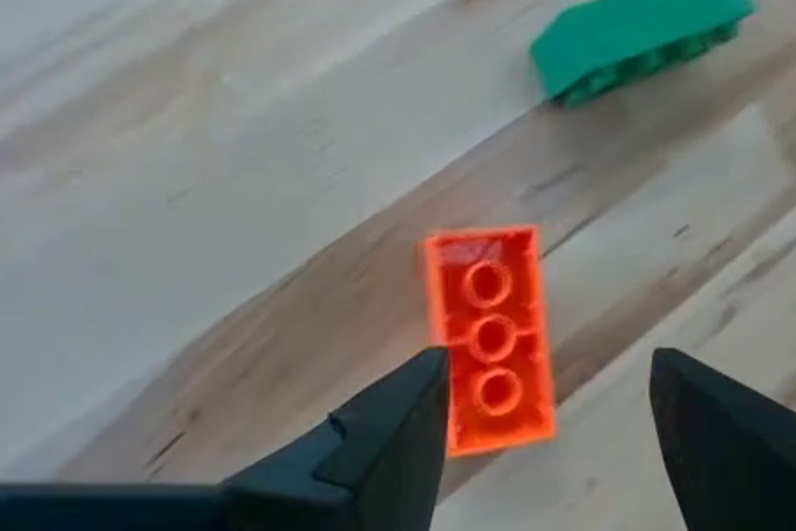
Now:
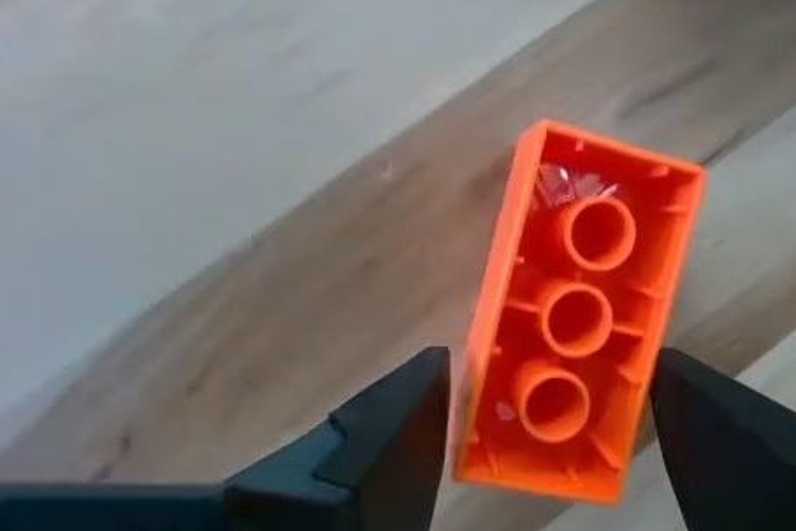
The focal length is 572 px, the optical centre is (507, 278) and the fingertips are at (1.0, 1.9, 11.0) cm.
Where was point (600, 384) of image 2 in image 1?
[523, 369]
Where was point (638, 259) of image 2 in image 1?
[518, 289]
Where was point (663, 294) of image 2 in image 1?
[537, 304]
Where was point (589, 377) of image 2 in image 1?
[515, 367]
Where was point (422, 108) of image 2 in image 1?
[392, 195]
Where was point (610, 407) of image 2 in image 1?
[532, 381]
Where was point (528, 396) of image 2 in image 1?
[480, 392]
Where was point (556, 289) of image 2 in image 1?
[475, 324]
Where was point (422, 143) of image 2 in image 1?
[392, 218]
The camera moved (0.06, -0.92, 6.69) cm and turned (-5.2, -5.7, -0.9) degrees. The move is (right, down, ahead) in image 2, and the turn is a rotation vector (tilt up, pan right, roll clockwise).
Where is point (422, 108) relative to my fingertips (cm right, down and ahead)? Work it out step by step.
Same point in image 1: (392, 195)
Lens distortion: small
Without the rotation = (392, 195) rotated by (5.2, 5.7, 0.9) degrees = (451, 141)
Disparity in y = 141 - 108 = 33 px
Pixels from centre = 141 - 278 = -137 px
Depth = (focal length * move down - pixels from centre * move ahead) / disparity = (572 * (-0.92) - (-137) * 6.69) / 33 = (-526.24 - (-916.53)) / 33 = 390.29 / 33 = 11.8 cm
Right of the camera = (x - centre x) * depth / focal length = (422 - 507) * 11.8 / 572 = -1.8 cm
Down from the camera = (y - centre y) * depth / focal length = (108 - 278) * 11.8 / 572 = -3.5 cm
Offset = (right, down, depth) - fingertips = (-1.8, -3.5, 11.8) - (1.0, 1.9, 11.0) = (-2.8, -5.4, 0.8) cm
Would closing now pinch that exact spot? no
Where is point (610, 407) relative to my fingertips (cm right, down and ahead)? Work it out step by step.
Same point in image 1: (532, 381)
Lens distortion: small
Without the rotation = (532, 381) rotated by (5.2, 5.7, 0.9) degrees = (588, 330)
Disparity in y = 330 - 407 = -77 px
Pixels from centre = 330 - 278 = 52 px
Depth = (focal length * move down - pixels from centre * move ahead) / disparity = (572 * (-0.92) - 52 * 6.69) / (-77) = (-526.24 - 347.88) / (-77) = -874.12 / (-77) = 11.4 cm
Right of the camera = (x - centre x) * depth / focal length = (610 - 507) * 11.4 / 572 = 2.1 cm
Down from the camera = (y - centre y) * depth / focal length = (407 - 278) * 11.4 / 572 = 2.6 cm
Offset = (right, down, depth) - fingertips = (2.1, 2.6, 11.4) - (1.0, 1.9, 11.0) = (1.1, 0.7, 0.4) cm
Would closing now pinch that exact spot? yes
